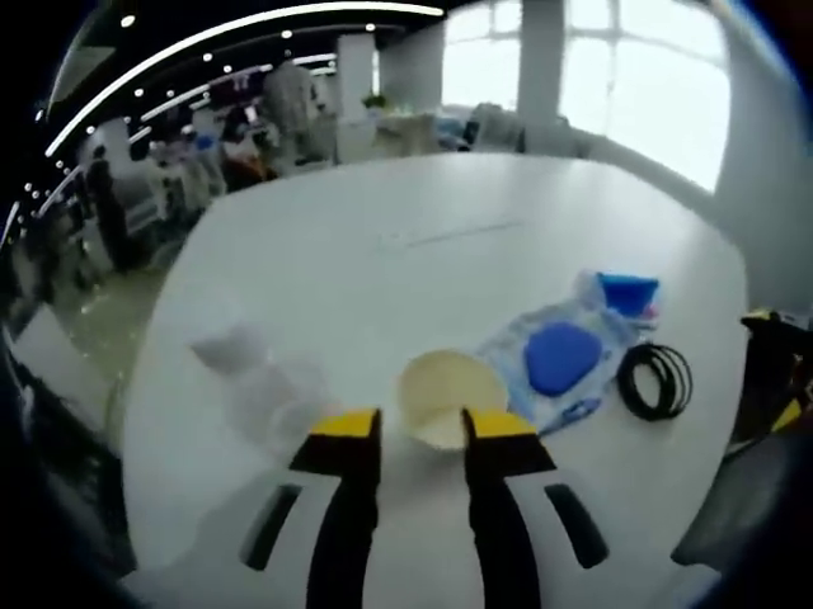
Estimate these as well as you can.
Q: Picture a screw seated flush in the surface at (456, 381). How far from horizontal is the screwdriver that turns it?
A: Roughly 82°.
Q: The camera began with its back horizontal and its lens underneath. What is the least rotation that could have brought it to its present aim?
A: Roughly 45°.
